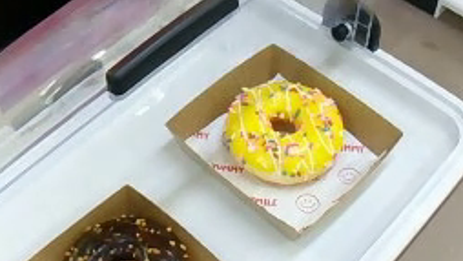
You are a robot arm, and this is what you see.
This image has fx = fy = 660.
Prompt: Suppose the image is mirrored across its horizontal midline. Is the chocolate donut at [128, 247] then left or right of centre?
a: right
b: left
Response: b

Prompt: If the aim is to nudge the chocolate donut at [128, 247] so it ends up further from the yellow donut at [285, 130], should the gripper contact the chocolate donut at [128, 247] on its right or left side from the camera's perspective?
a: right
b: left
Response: a

